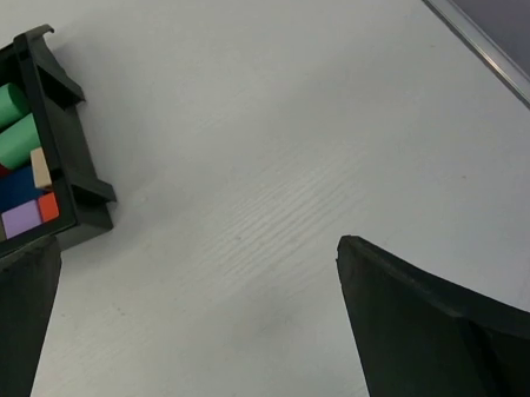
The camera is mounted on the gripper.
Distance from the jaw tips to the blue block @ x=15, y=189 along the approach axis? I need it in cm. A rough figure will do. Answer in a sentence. To be level with the blue block @ x=15, y=189, the gripper must still advance 15 cm.
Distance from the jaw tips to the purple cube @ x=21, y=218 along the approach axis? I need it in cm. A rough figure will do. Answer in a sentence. To be level with the purple cube @ x=21, y=218, the gripper must still advance 11 cm.
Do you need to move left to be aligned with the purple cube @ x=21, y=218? Yes.
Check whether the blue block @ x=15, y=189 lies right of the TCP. No.
